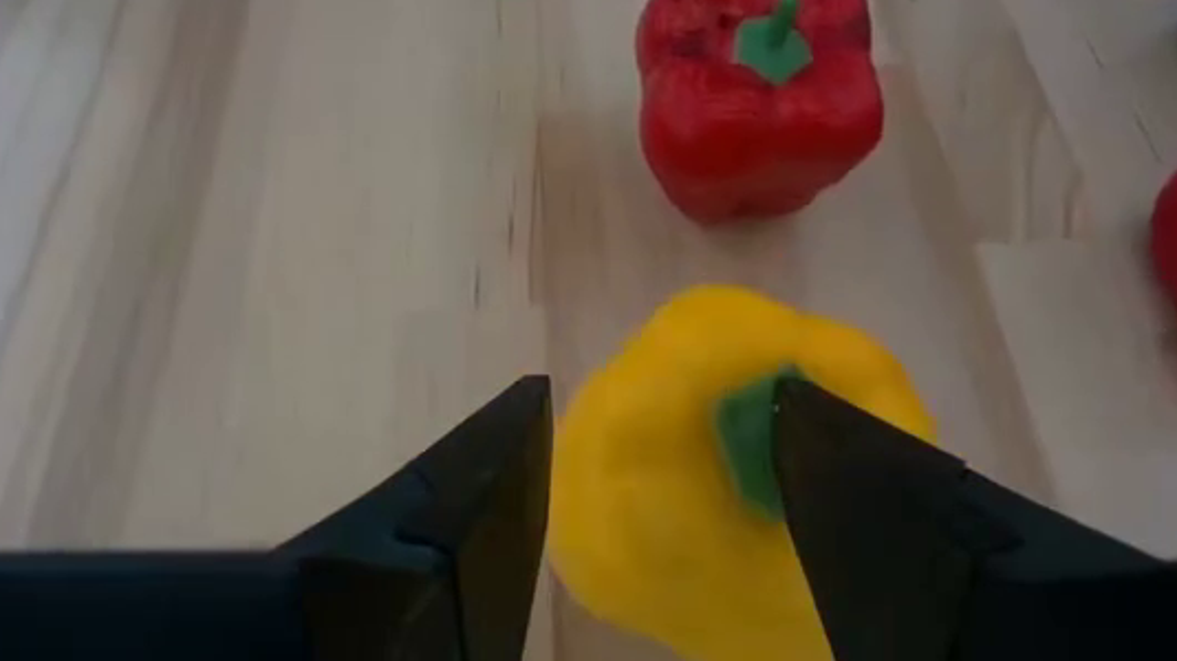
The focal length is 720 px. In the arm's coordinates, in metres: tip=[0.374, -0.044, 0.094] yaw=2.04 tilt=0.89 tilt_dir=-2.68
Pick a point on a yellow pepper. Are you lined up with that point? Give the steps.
Yellow pepper: at (673, 556)
Where the gripper would land, going straight down: (666, 440)
Offset right in the picture: about 0.002 m
Offset up in the picture: about -0.017 m
Picture right, in the arm's axes = (cos(yaw), sin(yaw)) = (cos(2.04), sin(2.04)) = (-0.452, 0.892)
Picture up, in the arm's axes = (-sin(yaw), cos(yaw)) = (-0.892, -0.452)
Move = offset right * picture right + offset up * picture up = 0.002 * (-0.452, 0.892) + (-0.017) * (-0.892, -0.452) = (0.014, 0.009) m
Target = tip + move = (0.374, -0.044) + (0.014, 0.009) = (0.388, -0.035) m
Distance to move = sqrt(0.014^2 + 0.009^2) = 0.017 m
Lined up (within 0.02 m)? 0.017 < 0.02, so yes
